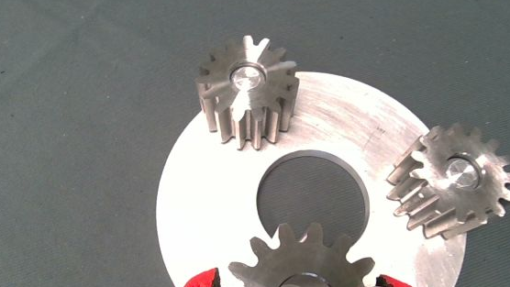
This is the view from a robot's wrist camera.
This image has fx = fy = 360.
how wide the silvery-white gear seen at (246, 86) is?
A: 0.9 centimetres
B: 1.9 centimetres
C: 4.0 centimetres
C
